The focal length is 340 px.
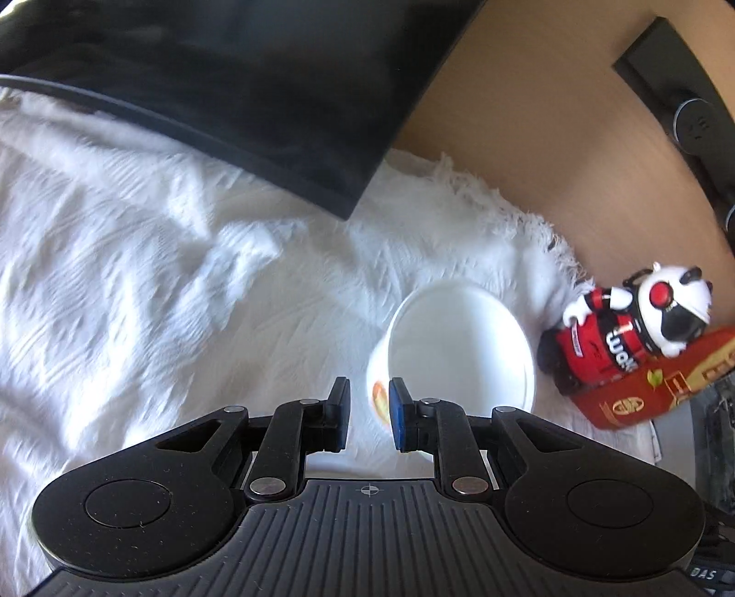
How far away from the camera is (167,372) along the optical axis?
18.6 centimetres

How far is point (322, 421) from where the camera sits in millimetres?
101

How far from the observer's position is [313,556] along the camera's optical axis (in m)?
0.042

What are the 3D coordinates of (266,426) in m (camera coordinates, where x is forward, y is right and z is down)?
(0.090, -0.029, 0.035)

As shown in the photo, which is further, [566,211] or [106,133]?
[566,211]

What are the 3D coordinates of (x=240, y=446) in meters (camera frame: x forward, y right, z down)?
(0.082, -0.035, 0.038)

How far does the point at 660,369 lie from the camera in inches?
11.58

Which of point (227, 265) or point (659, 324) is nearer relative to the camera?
point (227, 265)

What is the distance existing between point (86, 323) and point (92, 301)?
0.054ft

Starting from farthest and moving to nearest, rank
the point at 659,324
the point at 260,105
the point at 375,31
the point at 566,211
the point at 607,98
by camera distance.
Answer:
the point at 566,211
the point at 659,324
the point at 607,98
the point at 260,105
the point at 375,31

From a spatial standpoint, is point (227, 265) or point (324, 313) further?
point (324, 313)

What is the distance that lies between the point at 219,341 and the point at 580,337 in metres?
0.367

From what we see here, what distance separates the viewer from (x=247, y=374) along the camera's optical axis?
0.753ft

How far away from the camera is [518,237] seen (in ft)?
1.115

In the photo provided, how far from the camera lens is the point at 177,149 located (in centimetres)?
21.6

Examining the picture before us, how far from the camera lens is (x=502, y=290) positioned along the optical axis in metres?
0.350

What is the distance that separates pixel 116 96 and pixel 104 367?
8.55 inches

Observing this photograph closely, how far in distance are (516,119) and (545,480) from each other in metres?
0.320

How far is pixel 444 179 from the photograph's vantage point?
30.9 cm

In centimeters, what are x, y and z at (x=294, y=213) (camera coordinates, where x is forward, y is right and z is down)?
(25.9, -5.9, -7.1)

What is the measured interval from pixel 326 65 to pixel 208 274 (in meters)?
0.158

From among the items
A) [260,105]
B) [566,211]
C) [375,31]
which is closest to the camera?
[375,31]

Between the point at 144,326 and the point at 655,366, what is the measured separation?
0.505m
